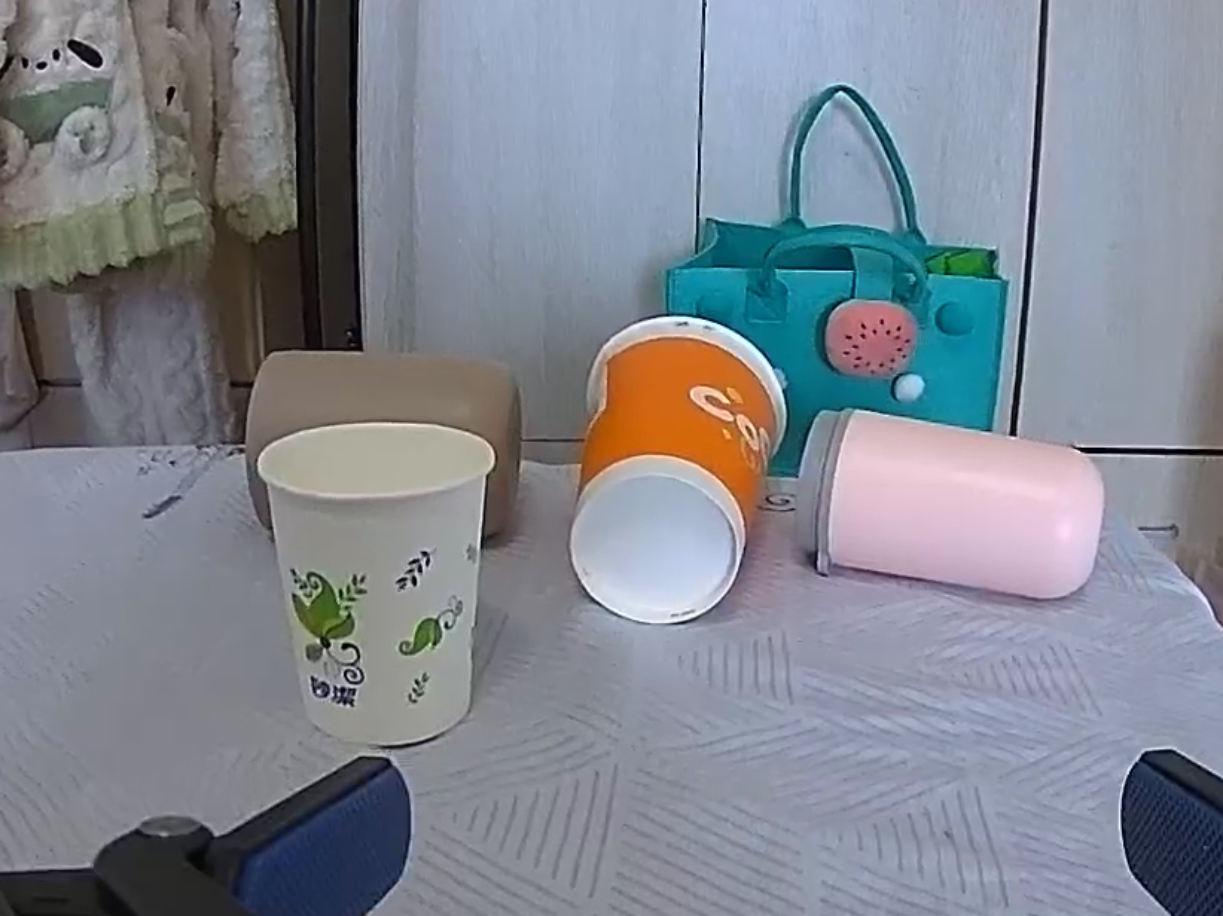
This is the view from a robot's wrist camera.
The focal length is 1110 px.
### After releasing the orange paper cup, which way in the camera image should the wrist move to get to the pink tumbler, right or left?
right

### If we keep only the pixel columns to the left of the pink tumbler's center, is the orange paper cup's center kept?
yes

